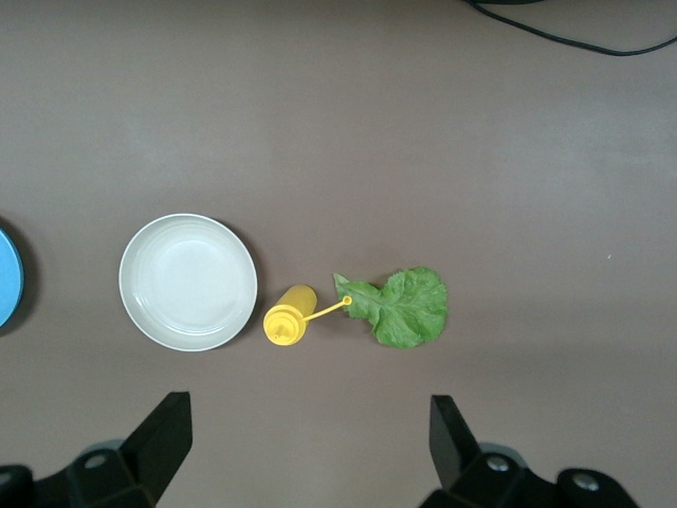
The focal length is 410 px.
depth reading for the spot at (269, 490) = 63.5 cm
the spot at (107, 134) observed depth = 57.7 cm
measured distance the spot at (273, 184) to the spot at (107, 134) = 24.7 cm
